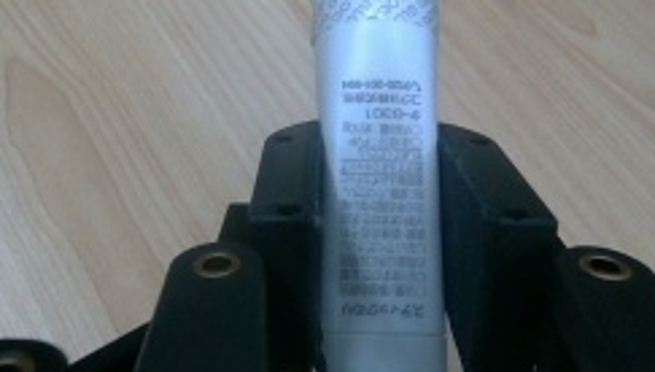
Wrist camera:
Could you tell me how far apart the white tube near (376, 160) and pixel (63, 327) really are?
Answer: 12.6 centimeters
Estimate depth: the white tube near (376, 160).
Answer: 9.5 centimeters
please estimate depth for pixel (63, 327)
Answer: 17.4 centimeters
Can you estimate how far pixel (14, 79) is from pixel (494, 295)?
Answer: 18.9 centimeters
